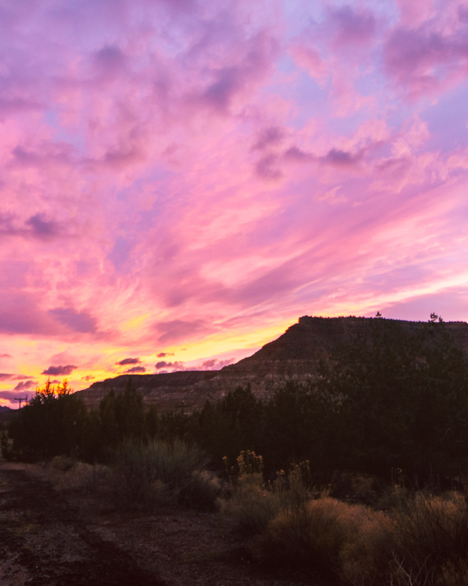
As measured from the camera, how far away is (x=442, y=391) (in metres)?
16.7

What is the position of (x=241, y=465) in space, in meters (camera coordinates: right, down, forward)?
(0.16, 4.96, 13.63)

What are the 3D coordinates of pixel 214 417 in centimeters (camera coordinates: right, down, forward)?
(-108, 626, 2366)

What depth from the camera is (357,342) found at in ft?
62.7

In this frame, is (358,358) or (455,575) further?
(358,358)

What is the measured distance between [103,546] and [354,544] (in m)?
5.26

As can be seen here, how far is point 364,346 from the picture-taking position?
62.9 feet

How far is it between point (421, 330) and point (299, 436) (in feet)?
20.7

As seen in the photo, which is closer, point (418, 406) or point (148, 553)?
point (148, 553)

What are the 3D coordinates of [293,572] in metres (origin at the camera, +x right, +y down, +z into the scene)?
(0.87, 4.32, 7.48)

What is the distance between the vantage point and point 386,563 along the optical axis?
242 inches

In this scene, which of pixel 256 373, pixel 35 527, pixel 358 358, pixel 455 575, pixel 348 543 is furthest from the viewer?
pixel 256 373

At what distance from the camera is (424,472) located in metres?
15.9

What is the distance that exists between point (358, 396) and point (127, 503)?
9259 millimetres

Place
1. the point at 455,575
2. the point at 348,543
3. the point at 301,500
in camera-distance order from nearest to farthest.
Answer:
the point at 455,575
the point at 348,543
the point at 301,500

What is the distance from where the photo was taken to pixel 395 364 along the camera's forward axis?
57.6 ft

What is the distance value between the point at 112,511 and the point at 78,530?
7.38ft

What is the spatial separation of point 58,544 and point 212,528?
11.1 feet

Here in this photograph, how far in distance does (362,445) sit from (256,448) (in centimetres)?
555

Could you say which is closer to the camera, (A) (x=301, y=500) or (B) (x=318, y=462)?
(A) (x=301, y=500)

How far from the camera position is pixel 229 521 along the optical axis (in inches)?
409

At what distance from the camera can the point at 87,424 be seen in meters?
28.8

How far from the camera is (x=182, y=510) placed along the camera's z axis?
42.0 feet
